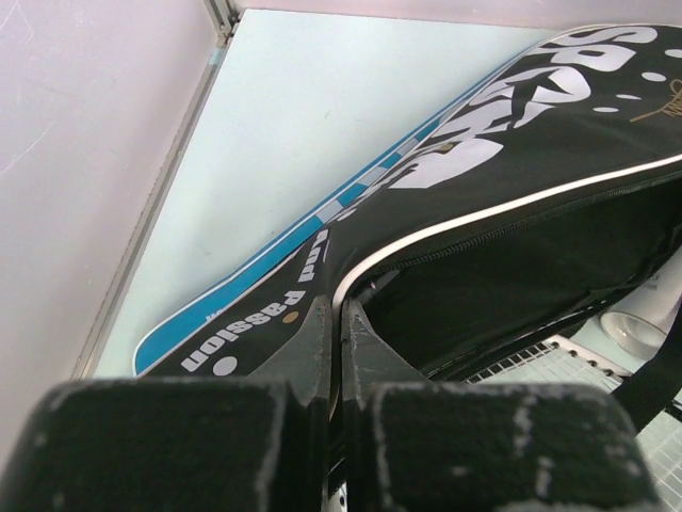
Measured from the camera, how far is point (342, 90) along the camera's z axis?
52.2cm

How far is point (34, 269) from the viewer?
1.335ft

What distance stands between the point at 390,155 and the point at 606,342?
29.0 centimetres

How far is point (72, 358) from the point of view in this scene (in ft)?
1.54

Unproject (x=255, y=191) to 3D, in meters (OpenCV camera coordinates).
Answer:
(-0.104, -0.079, 0.483)

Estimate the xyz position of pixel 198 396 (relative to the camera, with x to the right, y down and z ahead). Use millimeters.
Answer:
(-12, 11, 34)

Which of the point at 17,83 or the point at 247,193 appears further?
the point at 247,193

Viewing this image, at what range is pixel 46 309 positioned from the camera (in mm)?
429

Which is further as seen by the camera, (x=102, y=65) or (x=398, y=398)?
(x=102, y=65)

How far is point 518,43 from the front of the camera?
52.1 centimetres

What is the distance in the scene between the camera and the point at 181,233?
18.66 inches

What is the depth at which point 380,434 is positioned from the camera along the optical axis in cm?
3.4

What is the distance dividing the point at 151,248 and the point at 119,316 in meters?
0.08

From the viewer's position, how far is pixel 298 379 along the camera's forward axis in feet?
0.26

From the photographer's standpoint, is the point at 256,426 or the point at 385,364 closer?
the point at 256,426

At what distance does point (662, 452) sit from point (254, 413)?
447 mm

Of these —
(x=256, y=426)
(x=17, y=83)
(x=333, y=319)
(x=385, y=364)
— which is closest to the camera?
(x=256, y=426)

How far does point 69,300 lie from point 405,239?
449 millimetres

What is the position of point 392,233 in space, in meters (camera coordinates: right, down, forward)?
(0.018, -0.010, 0.156)

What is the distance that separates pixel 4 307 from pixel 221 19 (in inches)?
18.98

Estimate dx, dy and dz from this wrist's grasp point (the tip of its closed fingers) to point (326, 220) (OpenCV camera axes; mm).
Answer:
(-18, -60, 299)

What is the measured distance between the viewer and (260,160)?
0.50 meters

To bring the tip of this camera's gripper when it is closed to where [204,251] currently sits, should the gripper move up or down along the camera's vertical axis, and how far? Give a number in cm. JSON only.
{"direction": "up", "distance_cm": 2.7}

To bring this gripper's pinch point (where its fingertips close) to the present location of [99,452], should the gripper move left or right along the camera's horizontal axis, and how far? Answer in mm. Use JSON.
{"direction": "left", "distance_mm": 17}

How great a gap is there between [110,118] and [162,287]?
20.0cm

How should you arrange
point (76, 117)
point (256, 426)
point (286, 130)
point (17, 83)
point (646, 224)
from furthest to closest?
point (286, 130) → point (76, 117) → point (646, 224) → point (17, 83) → point (256, 426)

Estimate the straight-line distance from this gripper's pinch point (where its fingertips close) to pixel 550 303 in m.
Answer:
0.30
